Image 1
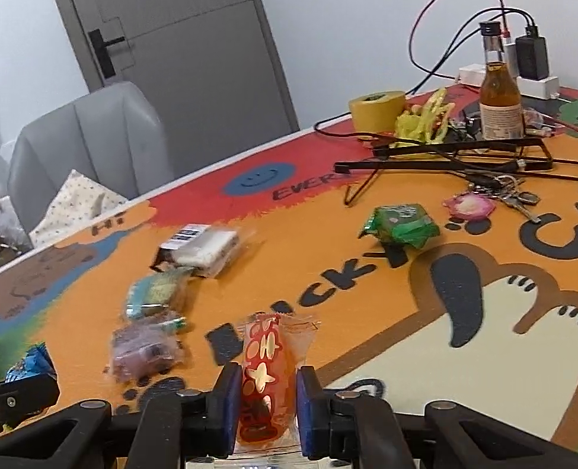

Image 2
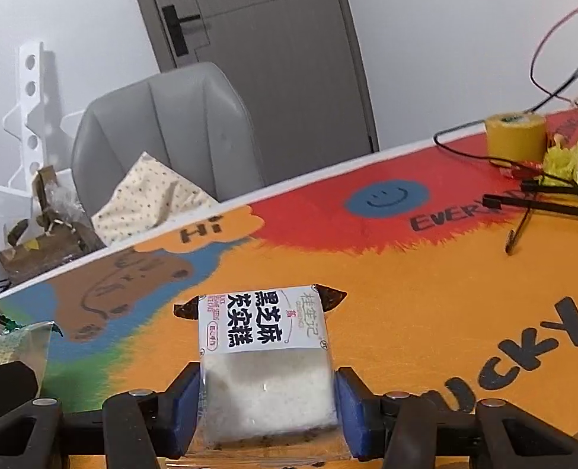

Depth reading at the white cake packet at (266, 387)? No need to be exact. 127 mm
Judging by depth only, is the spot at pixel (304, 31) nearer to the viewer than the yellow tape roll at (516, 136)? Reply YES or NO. NO
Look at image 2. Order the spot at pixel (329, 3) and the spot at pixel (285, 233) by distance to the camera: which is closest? the spot at pixel (285, 233)
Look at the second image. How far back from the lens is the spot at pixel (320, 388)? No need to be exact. 127 mm
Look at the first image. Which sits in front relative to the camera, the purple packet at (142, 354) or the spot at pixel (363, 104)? the purple packet at (142, 354)
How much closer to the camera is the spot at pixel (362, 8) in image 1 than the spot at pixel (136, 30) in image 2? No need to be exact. 482 mm
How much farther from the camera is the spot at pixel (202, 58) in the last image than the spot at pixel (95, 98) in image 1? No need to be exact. 681 mm
